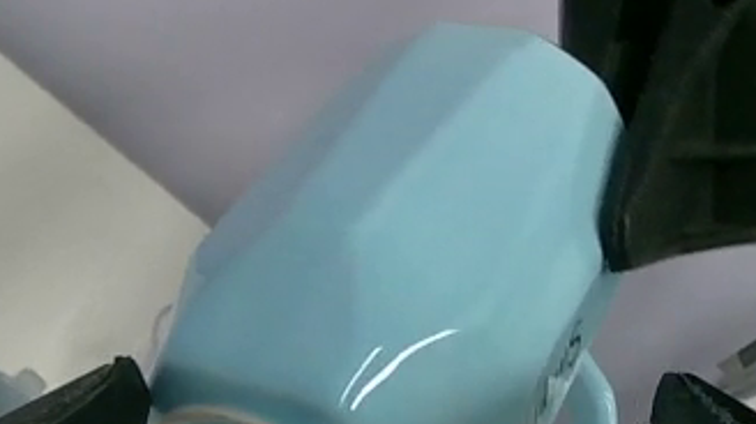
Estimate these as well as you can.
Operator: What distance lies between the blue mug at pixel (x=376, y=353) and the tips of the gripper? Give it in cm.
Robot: 0.8 cm
